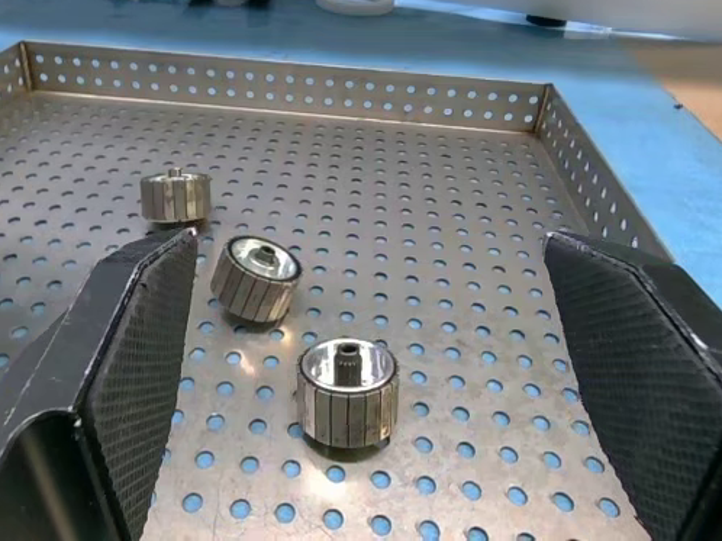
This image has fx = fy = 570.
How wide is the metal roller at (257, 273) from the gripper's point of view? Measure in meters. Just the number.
0.035

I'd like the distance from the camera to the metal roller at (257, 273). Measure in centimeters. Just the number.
23.3

